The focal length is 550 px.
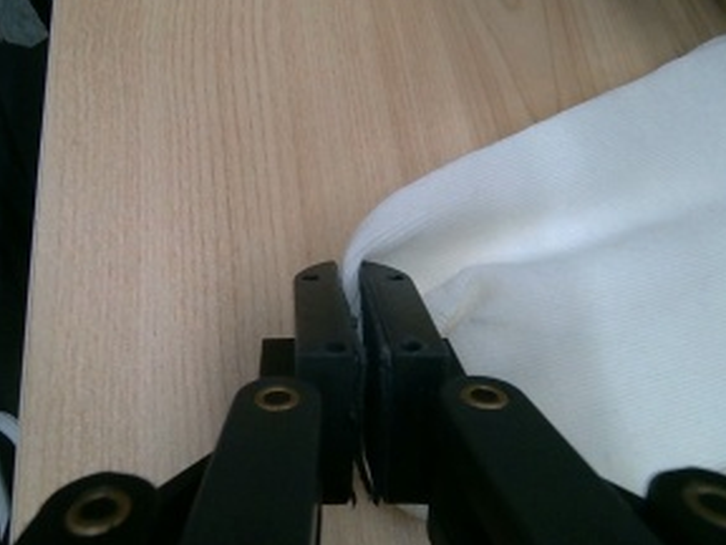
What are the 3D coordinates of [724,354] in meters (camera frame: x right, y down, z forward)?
(0.067, 0.015, 0.110)

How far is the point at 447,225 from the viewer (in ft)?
0.360

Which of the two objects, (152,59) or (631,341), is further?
(152,59)

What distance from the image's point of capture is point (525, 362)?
10.4 cm

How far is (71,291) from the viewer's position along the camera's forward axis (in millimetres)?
106

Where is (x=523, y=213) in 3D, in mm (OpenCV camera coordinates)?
(33, -12, 119)

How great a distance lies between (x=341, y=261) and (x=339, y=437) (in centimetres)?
4.5

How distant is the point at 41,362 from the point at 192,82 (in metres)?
0.074

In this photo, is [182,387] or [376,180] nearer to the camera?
[182,387]

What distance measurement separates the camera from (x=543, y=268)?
0.115 meters

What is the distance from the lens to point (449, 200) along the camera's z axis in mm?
113

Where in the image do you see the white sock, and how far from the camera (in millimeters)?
(641, 271), 118 millimeters

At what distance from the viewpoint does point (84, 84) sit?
12.4 cm

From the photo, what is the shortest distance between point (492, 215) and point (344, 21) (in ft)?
0.240

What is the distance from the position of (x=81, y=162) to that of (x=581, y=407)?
0.114 m

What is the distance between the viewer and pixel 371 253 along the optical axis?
4.17 inches

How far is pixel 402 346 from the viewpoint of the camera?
0.244ft

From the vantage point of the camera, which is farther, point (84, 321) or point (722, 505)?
point (84, 321)
